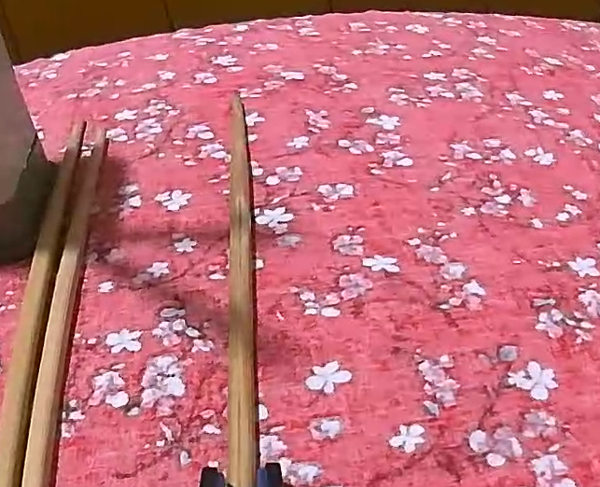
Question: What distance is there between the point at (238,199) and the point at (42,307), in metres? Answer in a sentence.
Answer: The point at (238,199) and the point at (42,307) are 0.076 metres apart.

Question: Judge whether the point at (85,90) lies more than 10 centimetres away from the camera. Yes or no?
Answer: Yes.

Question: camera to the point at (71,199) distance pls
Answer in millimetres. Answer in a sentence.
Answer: The point at (71,199) is at a depth of 208 millimetres.

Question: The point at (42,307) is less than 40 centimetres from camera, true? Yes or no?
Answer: Yes.

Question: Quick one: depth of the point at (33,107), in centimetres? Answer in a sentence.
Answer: The range from the camera to the point at (33,107) is 27.2 centimetres.

